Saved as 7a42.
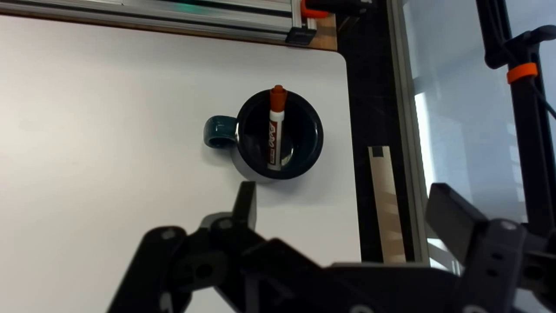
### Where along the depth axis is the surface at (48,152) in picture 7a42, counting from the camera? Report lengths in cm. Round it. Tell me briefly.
That's 37 centimetres.

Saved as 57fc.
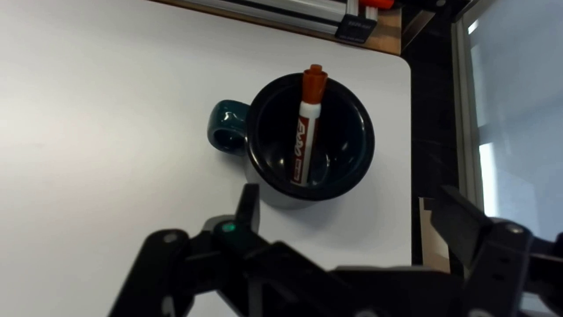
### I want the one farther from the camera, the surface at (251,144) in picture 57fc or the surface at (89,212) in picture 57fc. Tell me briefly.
The surface at (89,212) in picture 57fc is more distant.

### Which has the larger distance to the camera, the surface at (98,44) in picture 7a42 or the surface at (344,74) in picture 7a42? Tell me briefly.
The surface at (344,74) in picture 7a42 is deeper.

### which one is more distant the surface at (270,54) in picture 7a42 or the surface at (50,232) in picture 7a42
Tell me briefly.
the surface at (270,54) in picture 7a42

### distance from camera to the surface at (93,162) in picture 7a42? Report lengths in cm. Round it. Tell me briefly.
38 centimetres.

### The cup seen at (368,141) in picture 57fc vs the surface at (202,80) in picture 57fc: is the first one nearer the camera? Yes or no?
Yes.

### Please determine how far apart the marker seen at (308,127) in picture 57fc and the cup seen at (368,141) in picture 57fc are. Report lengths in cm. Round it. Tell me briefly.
Approximately 5 centimetres.

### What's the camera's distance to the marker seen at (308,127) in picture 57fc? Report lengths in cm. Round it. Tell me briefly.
About 26 centimetres from the camera.

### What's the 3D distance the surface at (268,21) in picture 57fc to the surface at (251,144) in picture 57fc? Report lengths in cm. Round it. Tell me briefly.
approx 20 centimetres

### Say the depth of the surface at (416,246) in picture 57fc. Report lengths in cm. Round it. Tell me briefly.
Around 115 centimetres.

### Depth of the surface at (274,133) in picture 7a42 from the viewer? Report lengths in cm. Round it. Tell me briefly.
I'd say 38 centimetres.

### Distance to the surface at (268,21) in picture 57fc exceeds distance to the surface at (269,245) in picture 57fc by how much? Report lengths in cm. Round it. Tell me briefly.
About 27 centimetres further away.

